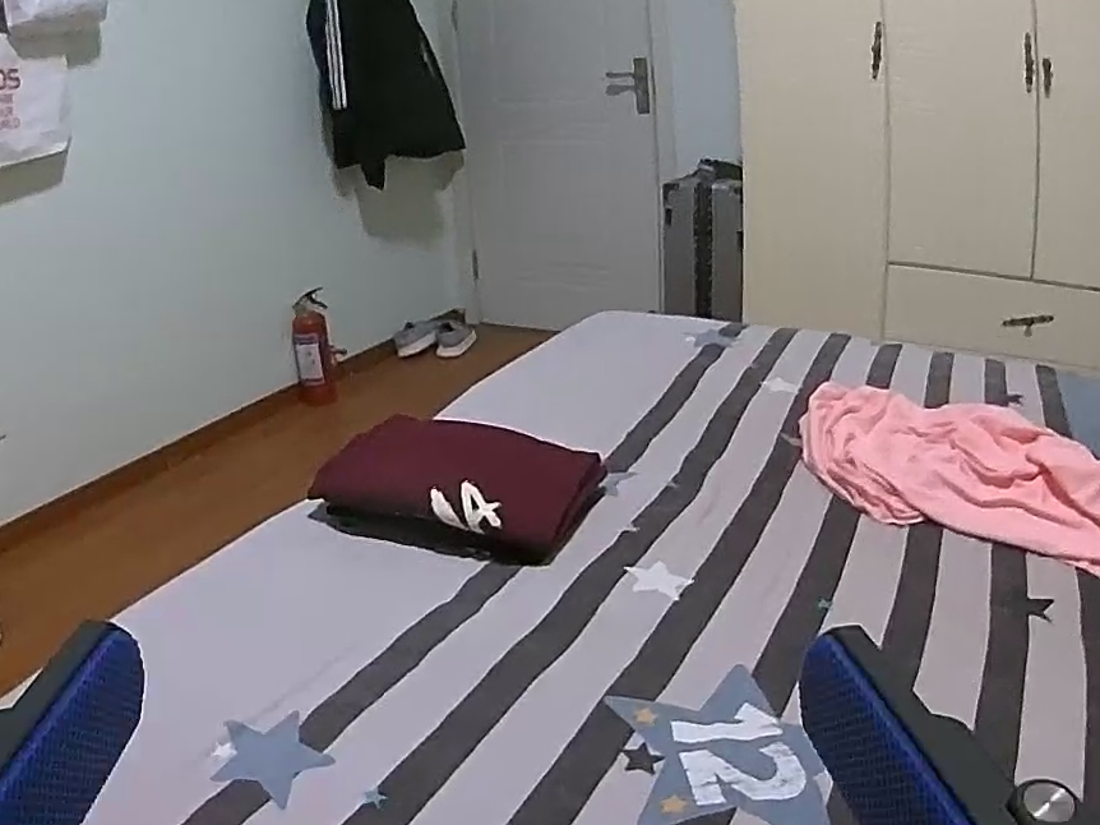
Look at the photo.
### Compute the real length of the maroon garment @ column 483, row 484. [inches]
Best guess, 12.2in.

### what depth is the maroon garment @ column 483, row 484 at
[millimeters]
851mm or so.

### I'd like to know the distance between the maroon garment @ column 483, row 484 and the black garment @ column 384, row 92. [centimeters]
198.4cm or so.

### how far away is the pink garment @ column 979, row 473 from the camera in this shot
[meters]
That's 0.797m.

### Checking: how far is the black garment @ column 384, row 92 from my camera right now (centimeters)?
Roughly 246.8cm from the viewpoint.

